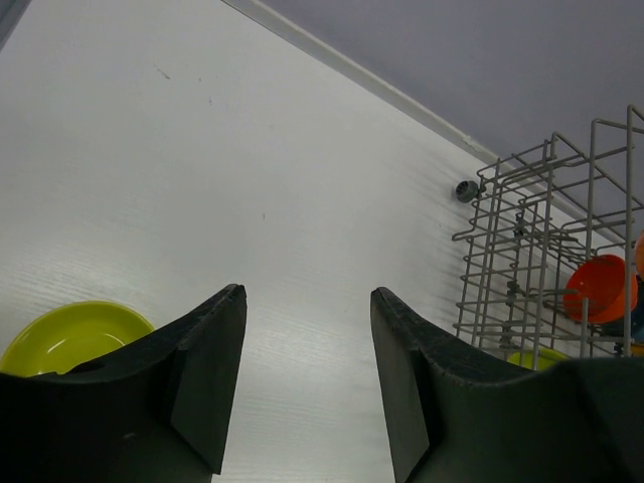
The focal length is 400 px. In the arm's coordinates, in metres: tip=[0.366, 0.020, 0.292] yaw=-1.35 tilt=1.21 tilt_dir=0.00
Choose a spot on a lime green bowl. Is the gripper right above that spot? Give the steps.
Lime green bowl: at (78, 332)
Spot straight below the gripper: (180, 329)
Error right in the image ≈ -0.084 m
Error up in the image ≈ -0.005 m
Image right, in the arm's axes = (cos(yaw), sin(yaw)) = (cos(-1.35), sin(-1.35)) = (0.219, -0.976)
Image up, in the arm's axes = (-sin(yaw), cos(yaw)) = (0.976, 0.219)
Move = error right × image right + error up × image up = -0.084 × (0.219, -0.976) + (-0.005) × (0.976, 0.219) = (-0.023, 0.081) m
Goal = tip + move = (0.366, 0.020) + (-0.023, 0.081) = (0.343, 0.101) m
Distance to move = √((-0.023)² + 0.081²) = 0.084 m
Lined up (within 0.02 m)? 0.084 ≥ 0.02, so no
